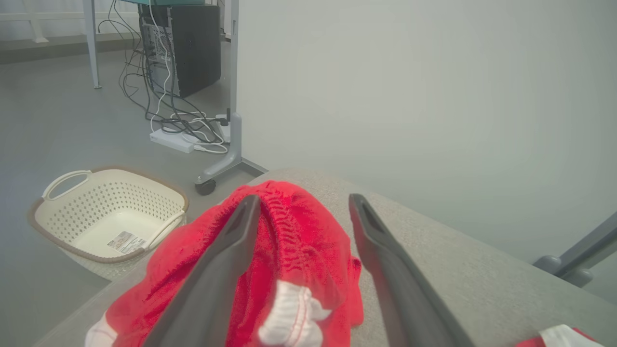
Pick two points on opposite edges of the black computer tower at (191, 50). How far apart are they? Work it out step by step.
True size ~ 44.5 cm
Edge pixels: (143, 51), (220, 50)
Size in pixels = sqrt((220 - 143)**2 + (51 - 50)**2) = 77 px
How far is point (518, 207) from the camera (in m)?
0.515
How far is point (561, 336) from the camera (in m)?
0.191
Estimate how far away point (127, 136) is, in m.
0.961
